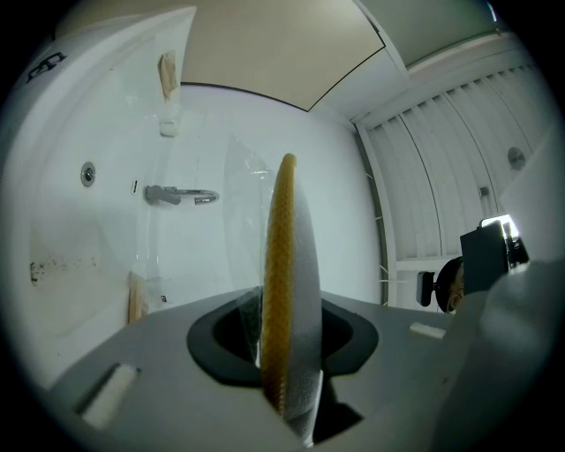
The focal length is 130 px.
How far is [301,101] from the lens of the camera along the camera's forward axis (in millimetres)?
891

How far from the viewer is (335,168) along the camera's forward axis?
106.7cm

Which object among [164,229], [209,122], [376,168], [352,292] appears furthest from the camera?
[376,168]

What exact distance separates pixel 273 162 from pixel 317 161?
0.415m

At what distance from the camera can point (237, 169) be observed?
2.040ft

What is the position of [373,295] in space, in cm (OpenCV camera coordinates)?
(99.8, 77.3, 117.8)

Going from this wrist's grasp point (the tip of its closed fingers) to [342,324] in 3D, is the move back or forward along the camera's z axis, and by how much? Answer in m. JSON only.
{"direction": "back", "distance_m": 0.050}

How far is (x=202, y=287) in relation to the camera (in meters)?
0.437

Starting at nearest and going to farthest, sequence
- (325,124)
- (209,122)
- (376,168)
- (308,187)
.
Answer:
(209,122), (308,187), (325,124), (376,168)

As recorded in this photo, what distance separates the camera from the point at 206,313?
6.3 cm

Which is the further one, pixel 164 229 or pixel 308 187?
pixel 308 187

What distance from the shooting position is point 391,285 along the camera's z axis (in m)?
1.183

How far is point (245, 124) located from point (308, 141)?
504mm

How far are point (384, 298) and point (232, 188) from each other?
1.951m

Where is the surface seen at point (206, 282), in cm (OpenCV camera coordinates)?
(-29.1, 22.6, 44.8)

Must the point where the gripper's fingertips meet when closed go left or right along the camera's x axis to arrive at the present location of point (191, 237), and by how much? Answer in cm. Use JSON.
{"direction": "left", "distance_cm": 35.0}

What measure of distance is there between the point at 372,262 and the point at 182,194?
1.602 m

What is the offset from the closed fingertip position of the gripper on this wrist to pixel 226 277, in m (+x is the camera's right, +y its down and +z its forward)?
(-0.231, 0.162, 0.383)

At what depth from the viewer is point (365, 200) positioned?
1.306 metres

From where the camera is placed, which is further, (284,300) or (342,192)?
(342,192)

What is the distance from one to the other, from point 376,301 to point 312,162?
161.7cm

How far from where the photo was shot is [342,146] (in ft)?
4.129

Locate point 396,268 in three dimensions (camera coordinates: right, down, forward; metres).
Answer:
(1.267, 0.492, 1.161)

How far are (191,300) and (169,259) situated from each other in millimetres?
173

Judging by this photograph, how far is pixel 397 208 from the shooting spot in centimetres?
128.1

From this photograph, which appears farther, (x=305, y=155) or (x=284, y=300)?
(x=305, y=155)

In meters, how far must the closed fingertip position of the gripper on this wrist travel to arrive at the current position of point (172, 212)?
0.528
